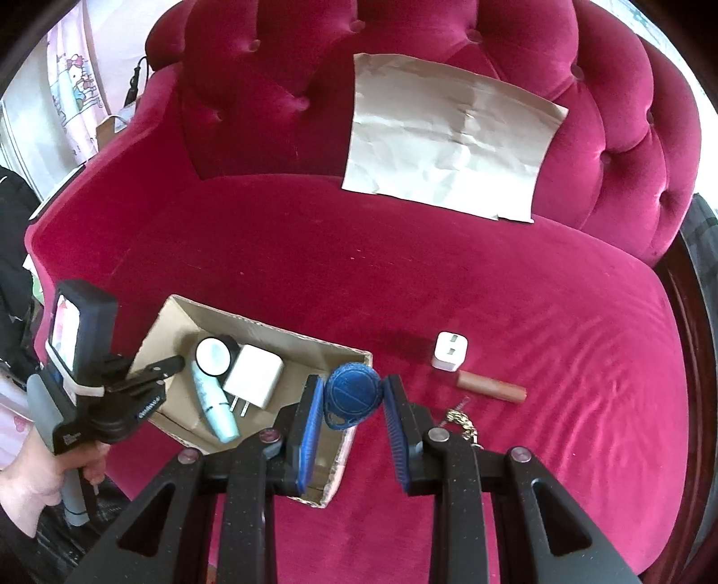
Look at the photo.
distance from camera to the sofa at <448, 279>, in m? approximately 0.304 metres
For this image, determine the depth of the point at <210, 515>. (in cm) approximately 5.4 centimetres
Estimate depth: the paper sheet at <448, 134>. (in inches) approximately 13.0 inches
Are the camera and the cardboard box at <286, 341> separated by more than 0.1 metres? yes
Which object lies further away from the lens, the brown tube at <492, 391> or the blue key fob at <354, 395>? the brown tube
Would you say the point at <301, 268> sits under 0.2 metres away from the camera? no
